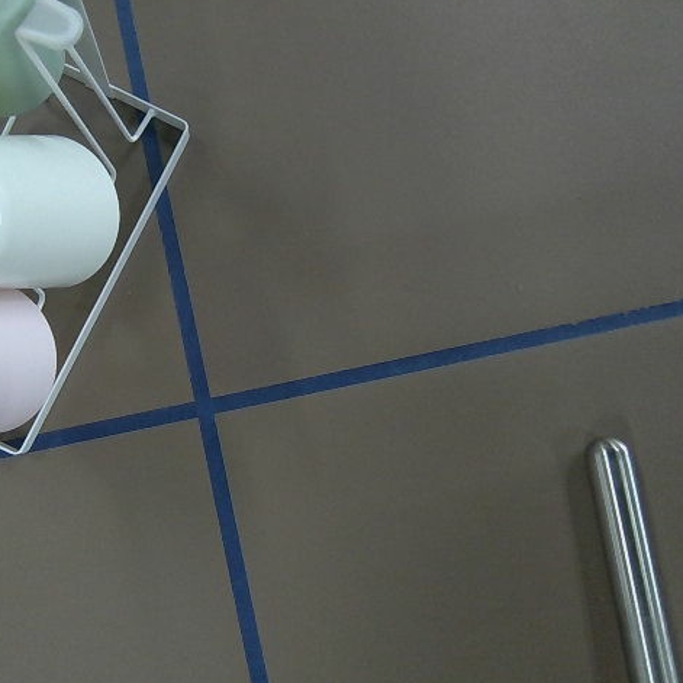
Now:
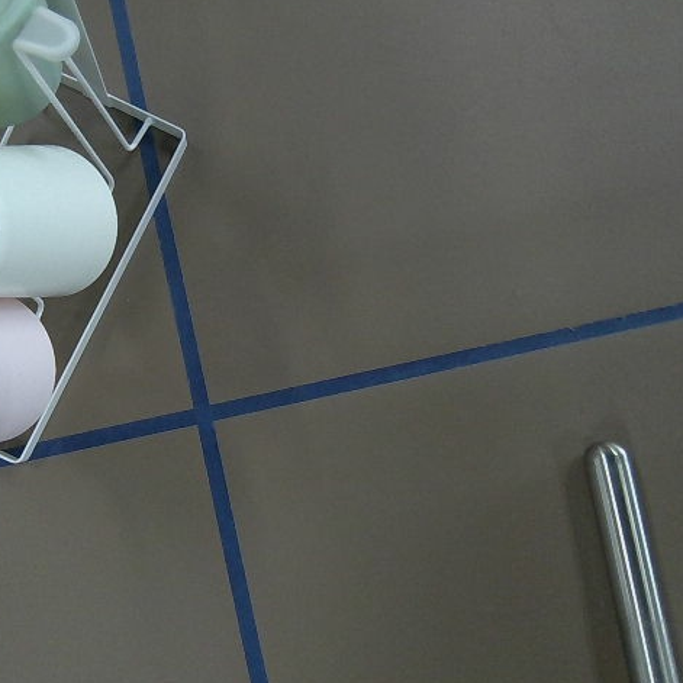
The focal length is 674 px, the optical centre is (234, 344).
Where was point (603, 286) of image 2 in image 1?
[606, 282]
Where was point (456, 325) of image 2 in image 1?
[458, 320]
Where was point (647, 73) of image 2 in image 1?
[652, 68]
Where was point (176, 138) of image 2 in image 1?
[178, 130]
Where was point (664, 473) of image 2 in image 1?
[665, 469]
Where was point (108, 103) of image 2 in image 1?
[110, 94]
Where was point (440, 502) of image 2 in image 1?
[440, 497]
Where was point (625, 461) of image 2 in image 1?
[626, 457]
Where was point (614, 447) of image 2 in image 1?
[615, 443]
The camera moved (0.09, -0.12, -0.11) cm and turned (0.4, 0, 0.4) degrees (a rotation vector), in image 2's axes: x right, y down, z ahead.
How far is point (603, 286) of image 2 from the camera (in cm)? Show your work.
In image 1: (606, 282)
Lens distortion: small
Without the rotation = (606, 282) rotated by (-0.4, 0, -0.4) degrees = (605, 284)
Shift in x = 605 - 603 = 2 px, too small to triangulate
Estimated depth ~ 42.0 cm
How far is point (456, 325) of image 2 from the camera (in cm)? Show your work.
In image 1: (458, 320)
Lens distortion: small
Without the rotation = (458, 320) rotated by (-0.4, 0, -0.4) degrees = (458, 323)
Shift in x = 458 - 456 = 2 px, too small to triangulate
Estimated depth ~ 41.7 cm
